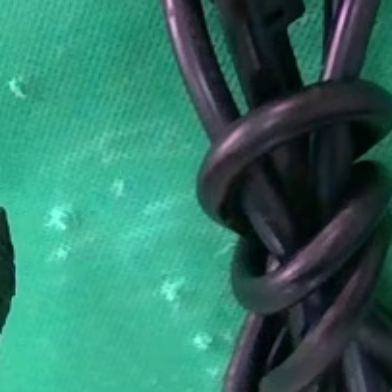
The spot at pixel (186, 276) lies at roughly 193 mm from the camera.
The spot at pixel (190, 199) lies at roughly 186 mm from the camera.
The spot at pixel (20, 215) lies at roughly 197 mm from the camera.
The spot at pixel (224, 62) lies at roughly 164 mm from the camera.
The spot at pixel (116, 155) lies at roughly 186 mm from the camera.
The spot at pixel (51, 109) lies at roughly 185 mm from the camera.
